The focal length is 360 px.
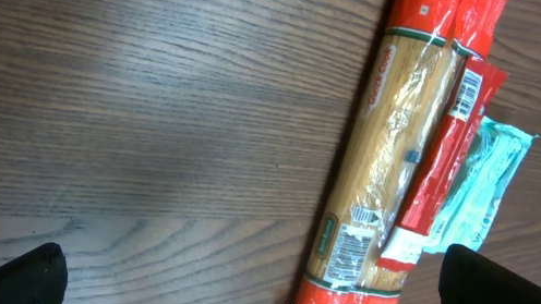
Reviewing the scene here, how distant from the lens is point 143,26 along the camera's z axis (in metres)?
0.186

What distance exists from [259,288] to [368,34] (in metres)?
0.199

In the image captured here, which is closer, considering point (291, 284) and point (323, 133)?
point (323, 133)

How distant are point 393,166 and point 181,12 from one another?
168 millimetres

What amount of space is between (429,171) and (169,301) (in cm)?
19.7

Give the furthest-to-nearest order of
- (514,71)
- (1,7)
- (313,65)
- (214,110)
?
(514,71) > (313,65) > (214,110) > (1,7)

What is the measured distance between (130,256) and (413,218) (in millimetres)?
191

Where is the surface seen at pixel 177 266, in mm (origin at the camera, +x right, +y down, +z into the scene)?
(-62, 75, 232)

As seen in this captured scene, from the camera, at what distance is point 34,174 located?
0.182 meters

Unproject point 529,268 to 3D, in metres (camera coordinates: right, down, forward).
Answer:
(0.287, 0.129, 0.414)

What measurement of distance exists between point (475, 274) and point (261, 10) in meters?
0.178

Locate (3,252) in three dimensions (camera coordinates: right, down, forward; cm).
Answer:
(-14.6, 5.5, 18.5)

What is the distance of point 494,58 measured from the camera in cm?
30.5

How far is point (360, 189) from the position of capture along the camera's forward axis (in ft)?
0.811

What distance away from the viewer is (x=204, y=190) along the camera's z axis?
226 millimetres

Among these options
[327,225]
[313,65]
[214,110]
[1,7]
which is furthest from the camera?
[327,225]

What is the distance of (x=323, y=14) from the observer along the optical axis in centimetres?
22.9

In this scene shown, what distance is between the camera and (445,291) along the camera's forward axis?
3.78 inches

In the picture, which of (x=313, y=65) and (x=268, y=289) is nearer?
(x=313, y=65)

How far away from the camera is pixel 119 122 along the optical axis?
194mm

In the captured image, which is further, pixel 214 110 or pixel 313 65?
pixel 313 65

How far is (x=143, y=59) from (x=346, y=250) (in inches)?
7.23

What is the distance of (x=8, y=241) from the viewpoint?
0.185m
